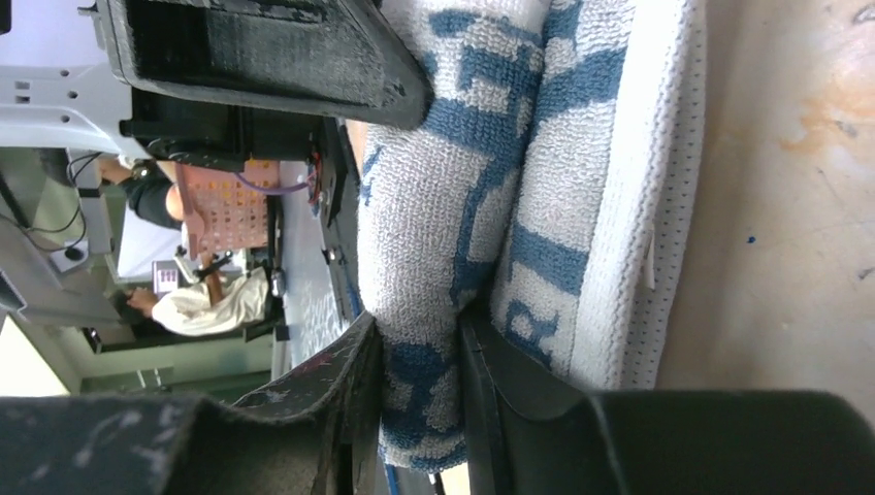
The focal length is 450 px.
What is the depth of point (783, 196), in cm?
7.3
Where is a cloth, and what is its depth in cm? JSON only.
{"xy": [520, 193], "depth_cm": 11.2}
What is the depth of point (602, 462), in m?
0.04
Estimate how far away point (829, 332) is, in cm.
6.8
